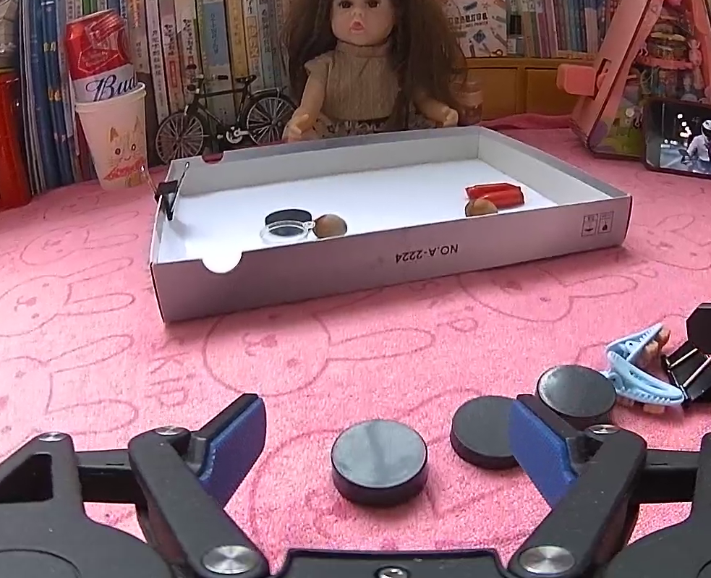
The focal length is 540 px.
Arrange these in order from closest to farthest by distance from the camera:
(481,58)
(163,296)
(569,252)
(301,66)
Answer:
(163,296) < (569,252) < (301,66) < (481,58)

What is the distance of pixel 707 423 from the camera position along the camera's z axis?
18.8 cm

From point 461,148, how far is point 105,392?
0.410m

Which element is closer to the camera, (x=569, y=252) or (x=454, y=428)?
(x=454, y=428)

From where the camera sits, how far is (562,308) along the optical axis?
277 millimetres

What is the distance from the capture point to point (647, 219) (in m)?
0.386

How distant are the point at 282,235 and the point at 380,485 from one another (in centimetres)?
23.0

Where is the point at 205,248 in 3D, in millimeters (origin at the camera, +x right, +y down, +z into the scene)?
(-103, -27, 359)

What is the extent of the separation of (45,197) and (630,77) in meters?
0.655

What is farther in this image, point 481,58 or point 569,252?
point 481,58

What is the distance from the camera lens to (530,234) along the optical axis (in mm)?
313

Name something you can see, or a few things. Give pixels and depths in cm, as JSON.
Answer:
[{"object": "doll", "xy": [369, 48], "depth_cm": 52.2}, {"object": "white shallow box", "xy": [396, 266], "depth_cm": 29.7}]

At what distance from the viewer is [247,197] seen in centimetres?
44.9

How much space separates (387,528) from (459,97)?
539mm

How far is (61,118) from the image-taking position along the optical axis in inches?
20.10

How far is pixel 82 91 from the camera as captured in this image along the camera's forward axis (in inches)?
17.98

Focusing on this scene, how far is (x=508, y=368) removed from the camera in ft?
0.769

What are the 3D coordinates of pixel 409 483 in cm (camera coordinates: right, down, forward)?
(1.7, 6.4, 17.0)
